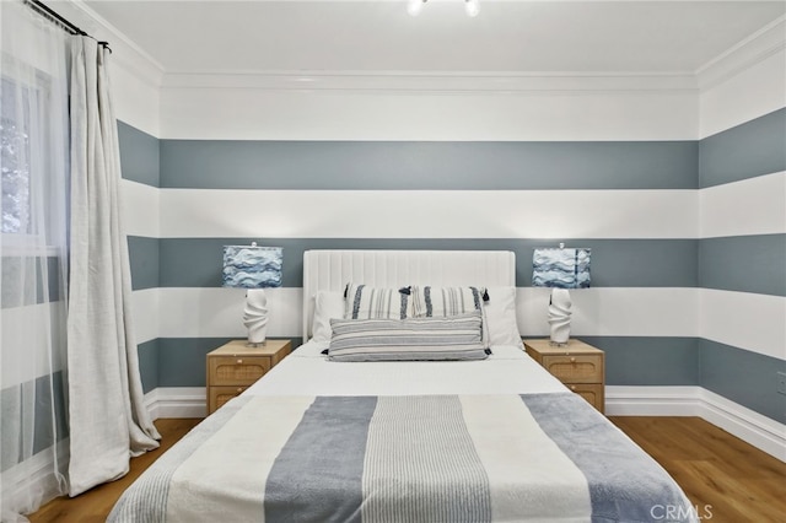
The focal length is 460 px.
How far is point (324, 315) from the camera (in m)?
3.279
